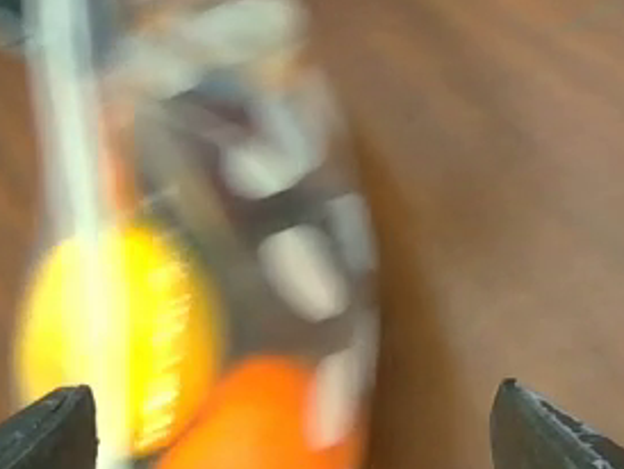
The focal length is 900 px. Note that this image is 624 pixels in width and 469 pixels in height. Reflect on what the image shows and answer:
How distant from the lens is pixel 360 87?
0.44 meters

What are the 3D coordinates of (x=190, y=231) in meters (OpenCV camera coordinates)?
(-0.036, -0.001, 0.266)

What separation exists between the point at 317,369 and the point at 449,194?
147 millimetres

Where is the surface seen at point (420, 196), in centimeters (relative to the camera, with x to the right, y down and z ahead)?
(4.9, -1.6, 40.9)

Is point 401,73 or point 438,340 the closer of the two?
point 438,340

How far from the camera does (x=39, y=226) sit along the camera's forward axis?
483mm

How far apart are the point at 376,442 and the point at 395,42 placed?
192 millimetres

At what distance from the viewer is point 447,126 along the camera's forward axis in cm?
41.5

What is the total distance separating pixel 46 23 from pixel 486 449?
9.93 inches

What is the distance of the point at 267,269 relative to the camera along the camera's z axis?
0.28 meters

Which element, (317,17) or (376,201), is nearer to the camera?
(376,201)

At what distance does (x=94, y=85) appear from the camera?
0.622 ft

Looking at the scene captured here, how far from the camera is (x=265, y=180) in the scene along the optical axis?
0.916ft

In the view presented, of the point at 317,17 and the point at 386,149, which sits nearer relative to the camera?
the point at 386,149

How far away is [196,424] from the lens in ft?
0.88

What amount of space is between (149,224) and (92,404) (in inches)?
4.77

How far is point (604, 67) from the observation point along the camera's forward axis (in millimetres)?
398
